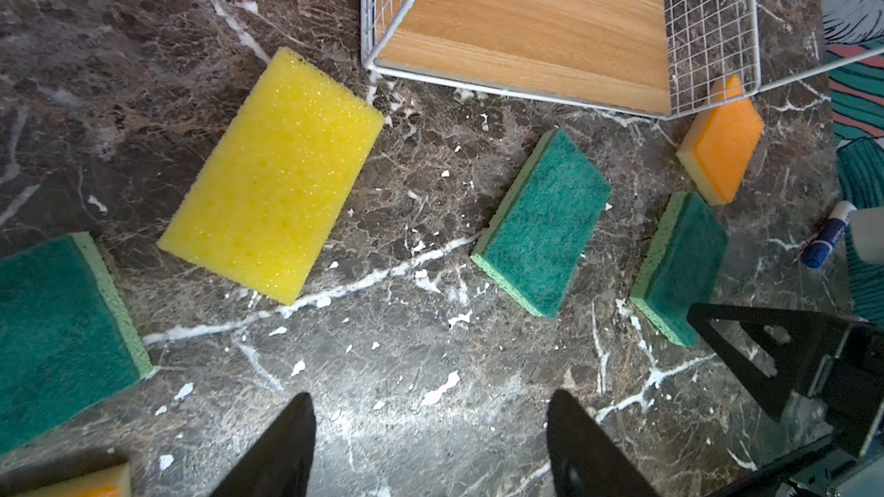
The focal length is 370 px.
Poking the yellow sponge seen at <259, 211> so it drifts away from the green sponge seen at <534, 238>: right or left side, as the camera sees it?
right
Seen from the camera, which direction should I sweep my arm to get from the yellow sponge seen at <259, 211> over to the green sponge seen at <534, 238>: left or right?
right
